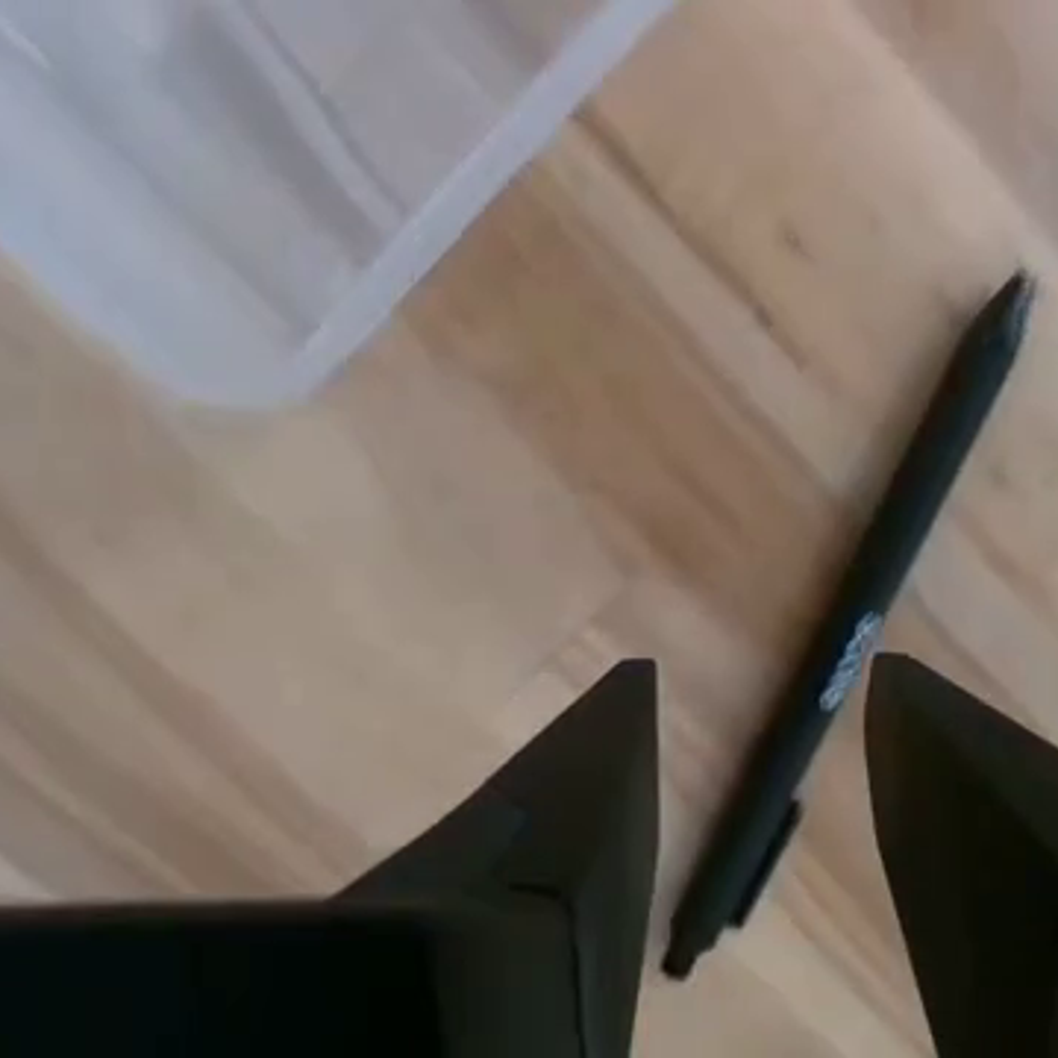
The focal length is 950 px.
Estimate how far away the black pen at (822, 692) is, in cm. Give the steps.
Real span: about 14.8 cm
Edges: (681, 977), (1030, 277)
Apparent span = sqrt((1030 - 681)^2 + (977 - 277)^2) = 782 px
Depth = focal length * real span / apparent span = 950 * 14.8 / 782 = 18.0 cm
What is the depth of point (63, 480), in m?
0.17
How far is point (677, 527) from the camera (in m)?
0.17
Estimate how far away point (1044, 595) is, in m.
0.18
